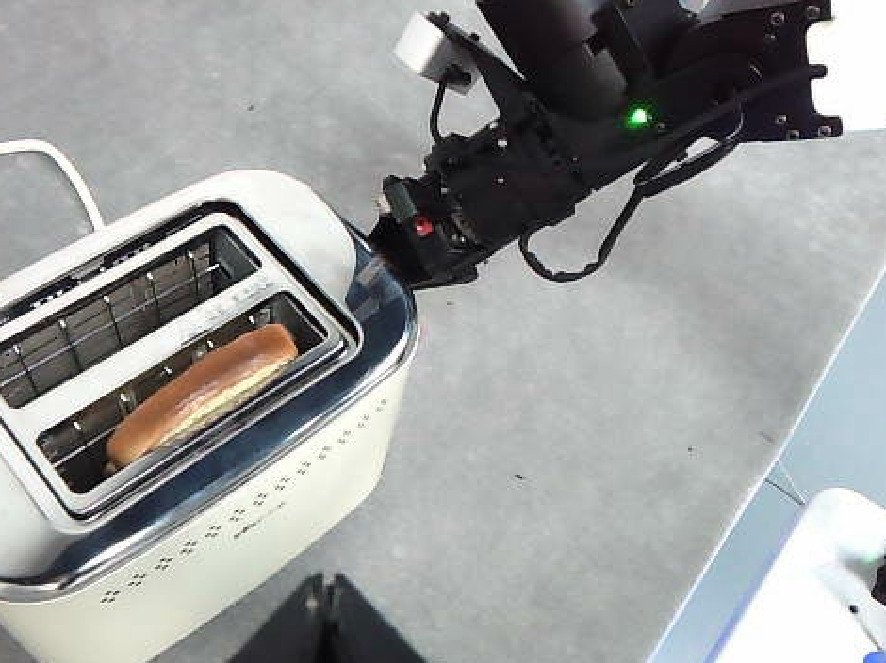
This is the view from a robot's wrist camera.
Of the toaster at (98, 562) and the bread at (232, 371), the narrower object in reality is the bread.
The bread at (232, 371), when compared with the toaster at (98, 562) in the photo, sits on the right.
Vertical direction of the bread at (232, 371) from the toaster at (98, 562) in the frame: up
